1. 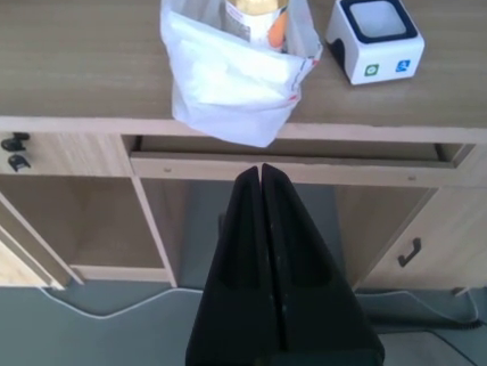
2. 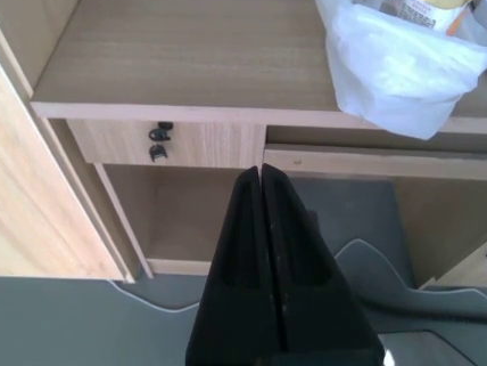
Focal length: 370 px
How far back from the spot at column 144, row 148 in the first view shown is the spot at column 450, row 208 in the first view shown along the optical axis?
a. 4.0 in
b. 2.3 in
a
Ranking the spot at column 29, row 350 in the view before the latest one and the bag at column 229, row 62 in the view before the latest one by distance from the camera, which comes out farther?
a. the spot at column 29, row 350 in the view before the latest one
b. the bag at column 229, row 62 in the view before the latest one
a
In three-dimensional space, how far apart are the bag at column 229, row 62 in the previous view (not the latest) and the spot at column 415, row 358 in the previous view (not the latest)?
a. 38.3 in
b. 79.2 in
a
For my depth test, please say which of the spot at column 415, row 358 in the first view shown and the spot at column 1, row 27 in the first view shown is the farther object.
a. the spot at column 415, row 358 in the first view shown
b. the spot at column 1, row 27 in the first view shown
a
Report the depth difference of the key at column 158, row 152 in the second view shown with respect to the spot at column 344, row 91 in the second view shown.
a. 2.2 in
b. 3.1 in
b
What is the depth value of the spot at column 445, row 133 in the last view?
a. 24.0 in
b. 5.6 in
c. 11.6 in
a
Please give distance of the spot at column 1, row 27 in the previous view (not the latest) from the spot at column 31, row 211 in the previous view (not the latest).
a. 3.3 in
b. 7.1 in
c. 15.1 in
c
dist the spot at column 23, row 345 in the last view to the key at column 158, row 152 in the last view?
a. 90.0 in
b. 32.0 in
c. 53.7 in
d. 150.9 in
b
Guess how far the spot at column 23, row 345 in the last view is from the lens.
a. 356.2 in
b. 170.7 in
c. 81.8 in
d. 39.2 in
d
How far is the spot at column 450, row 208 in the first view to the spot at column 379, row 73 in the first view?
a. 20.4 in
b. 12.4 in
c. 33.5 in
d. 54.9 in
b
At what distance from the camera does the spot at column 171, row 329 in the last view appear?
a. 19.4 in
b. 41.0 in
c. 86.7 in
b
